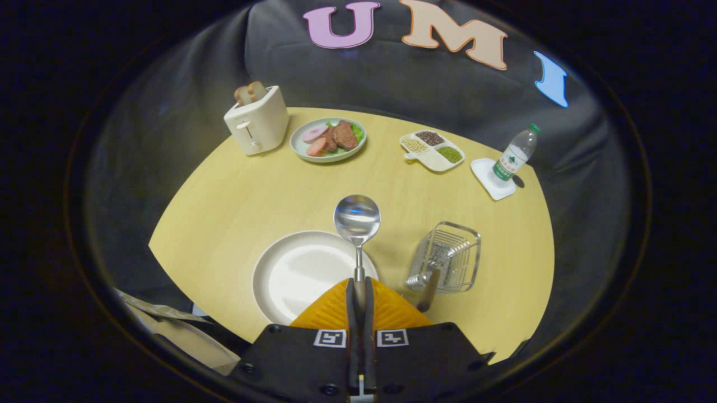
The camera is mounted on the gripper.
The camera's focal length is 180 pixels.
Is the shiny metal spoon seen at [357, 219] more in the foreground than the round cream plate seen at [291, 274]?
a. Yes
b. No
a
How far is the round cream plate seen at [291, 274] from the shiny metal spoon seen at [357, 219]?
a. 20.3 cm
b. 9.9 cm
a
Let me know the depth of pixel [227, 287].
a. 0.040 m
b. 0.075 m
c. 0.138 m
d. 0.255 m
d
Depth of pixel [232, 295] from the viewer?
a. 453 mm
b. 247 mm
b
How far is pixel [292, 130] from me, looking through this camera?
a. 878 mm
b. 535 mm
b
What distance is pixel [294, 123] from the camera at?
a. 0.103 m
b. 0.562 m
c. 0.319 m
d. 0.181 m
b
